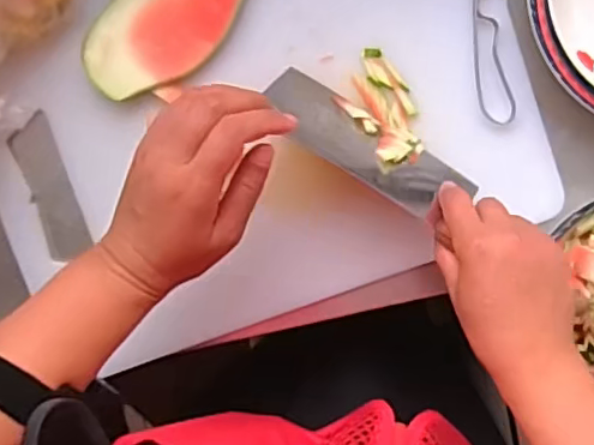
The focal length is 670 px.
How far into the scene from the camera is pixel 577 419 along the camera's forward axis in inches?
15.42

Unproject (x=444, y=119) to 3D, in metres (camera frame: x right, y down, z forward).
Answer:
(0.123, -0.086, 0.548)

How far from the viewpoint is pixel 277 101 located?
499 millimetres

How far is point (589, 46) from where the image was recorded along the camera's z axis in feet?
1.648

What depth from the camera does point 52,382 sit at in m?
0.402

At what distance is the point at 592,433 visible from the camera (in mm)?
387

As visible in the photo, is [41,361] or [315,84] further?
[315,84]

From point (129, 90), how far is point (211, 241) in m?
0.174

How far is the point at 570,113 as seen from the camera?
0.566 metres

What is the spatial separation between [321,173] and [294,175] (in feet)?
0.075

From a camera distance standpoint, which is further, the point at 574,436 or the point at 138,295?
the point at 138,295

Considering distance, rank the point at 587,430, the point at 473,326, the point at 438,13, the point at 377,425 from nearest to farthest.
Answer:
the point at 587,430 < the point at 473,326 < the point at 377,425 < the point at 438,13

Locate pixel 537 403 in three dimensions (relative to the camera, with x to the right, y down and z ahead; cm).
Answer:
(14.7, 11.1, 40.1)

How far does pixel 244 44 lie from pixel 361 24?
0.095 metres

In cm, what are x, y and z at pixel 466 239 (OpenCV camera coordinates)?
(10.9, 1.1, 42.5)

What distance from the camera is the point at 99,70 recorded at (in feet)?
1.756

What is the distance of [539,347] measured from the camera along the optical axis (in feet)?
1.346

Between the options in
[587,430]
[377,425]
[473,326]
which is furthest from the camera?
[377,425]

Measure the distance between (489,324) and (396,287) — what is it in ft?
0.537

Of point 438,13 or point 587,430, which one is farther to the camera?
point 438,13

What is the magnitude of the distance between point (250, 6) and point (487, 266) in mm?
280

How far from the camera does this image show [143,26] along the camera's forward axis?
1.767 ft

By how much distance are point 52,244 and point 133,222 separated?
17.4 centimetres
